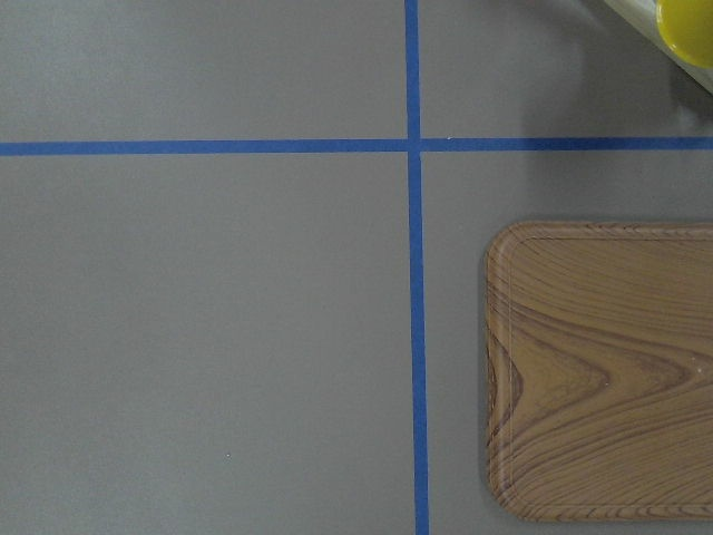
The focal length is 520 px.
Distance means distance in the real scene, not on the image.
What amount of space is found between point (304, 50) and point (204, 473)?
329 mm

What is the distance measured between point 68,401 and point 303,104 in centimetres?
28.6

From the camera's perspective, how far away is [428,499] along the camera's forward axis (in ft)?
1.263

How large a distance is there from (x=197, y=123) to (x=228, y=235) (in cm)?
9.0

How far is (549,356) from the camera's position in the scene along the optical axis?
14.71 inches

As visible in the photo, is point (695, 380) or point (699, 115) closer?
point (695, 380)

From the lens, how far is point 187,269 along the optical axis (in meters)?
0.391

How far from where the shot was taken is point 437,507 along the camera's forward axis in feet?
1.262

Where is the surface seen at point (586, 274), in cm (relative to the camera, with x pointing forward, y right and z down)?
(37.7, 16.8, 0.4)

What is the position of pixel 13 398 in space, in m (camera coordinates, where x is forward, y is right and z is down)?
(0.386, -0.257, 0.097)

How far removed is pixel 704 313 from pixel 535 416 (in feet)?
0.478

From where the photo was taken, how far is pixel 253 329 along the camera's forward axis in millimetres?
390

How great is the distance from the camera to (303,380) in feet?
1.274

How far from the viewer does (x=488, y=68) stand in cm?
40.0

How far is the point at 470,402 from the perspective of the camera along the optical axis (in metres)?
0.388

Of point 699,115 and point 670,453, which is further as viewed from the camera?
point 699,115

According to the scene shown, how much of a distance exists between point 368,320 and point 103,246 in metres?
0.208

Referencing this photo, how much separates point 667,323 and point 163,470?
38.7 cm

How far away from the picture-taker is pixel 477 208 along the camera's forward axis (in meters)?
0.395

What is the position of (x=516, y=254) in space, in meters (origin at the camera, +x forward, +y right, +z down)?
(0.378, 0.117, -0.011)
